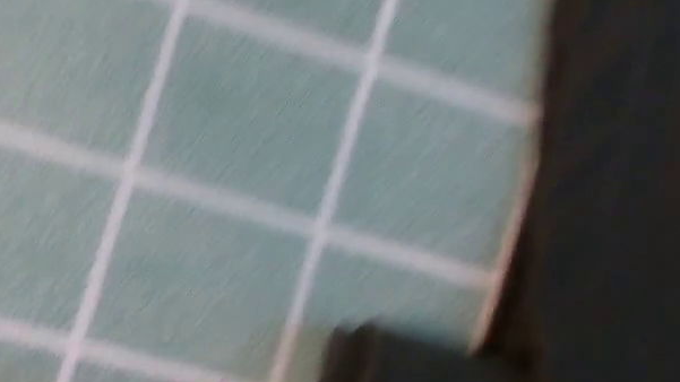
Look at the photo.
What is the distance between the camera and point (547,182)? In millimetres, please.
Around 258 mm.
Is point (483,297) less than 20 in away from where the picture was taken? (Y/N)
Y.
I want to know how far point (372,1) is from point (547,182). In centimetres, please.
Around 6.3 cm.
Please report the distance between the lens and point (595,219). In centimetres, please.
Around 26.0 cm.
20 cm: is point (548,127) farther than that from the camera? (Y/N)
Y.
